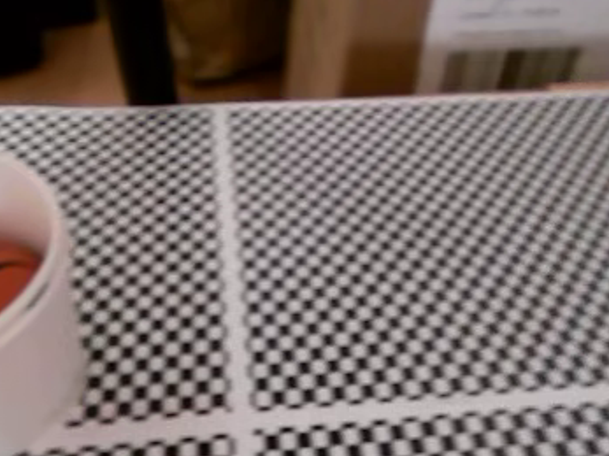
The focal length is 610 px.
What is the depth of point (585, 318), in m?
0.295
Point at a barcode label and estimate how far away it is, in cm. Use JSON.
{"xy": [518, 67], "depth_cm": 56.9}
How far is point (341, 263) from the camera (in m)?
0.303
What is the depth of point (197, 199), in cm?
32.1
